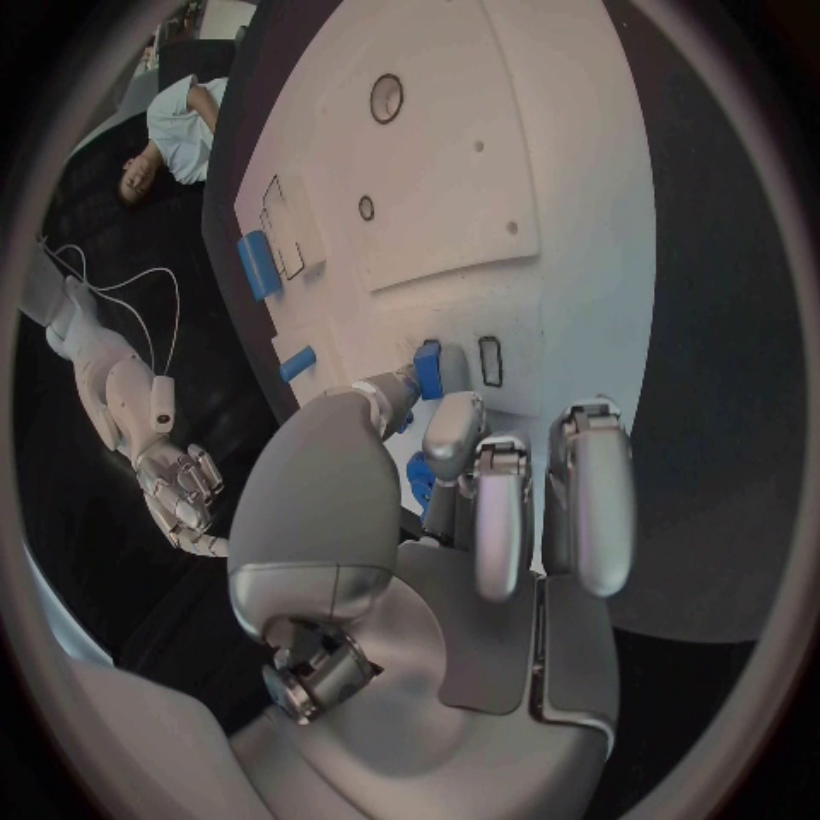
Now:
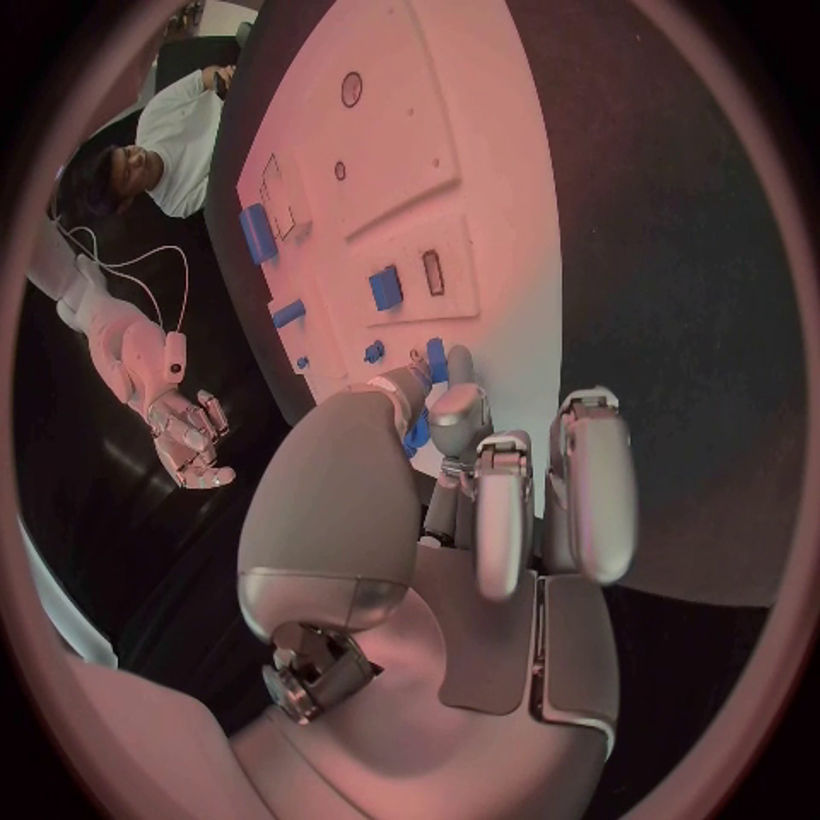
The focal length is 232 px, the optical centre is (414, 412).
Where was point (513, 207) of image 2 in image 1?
[600, 303]
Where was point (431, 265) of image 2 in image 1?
[488, 352]
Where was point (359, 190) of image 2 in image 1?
[394, 238]
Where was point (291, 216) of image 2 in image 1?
[299, 254]
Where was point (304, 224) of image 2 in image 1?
[316, 264]
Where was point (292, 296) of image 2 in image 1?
[301, 342]
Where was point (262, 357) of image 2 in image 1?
[264, 387]
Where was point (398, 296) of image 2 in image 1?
[441, 376]
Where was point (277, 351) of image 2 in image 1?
[282, 386]
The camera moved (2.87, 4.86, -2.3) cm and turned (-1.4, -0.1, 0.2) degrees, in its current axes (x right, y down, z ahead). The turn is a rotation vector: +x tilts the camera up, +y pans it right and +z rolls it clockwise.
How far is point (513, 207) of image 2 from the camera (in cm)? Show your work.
Same point in image 1: (600, 303)
Lens distortion: too large to triangulate
Estimated depth ≈ 10.1 cm
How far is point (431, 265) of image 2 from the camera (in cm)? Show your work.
Same point in image 1: (488, 352)
Lens distortion: too large to triangulate
Estimated depth ≈ 13.9 cm
